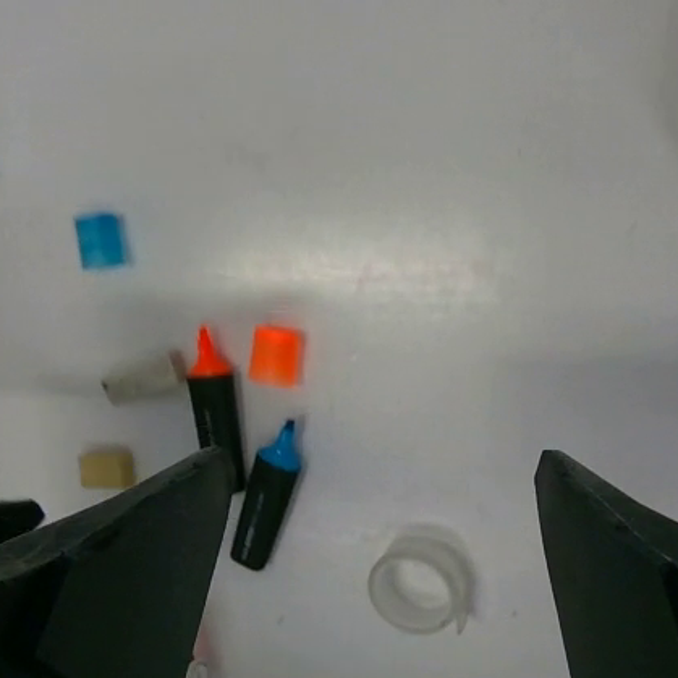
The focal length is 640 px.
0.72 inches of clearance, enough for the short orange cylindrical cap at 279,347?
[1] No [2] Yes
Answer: [1] No
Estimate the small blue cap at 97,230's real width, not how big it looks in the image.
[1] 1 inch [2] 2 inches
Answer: [1] 1 inch
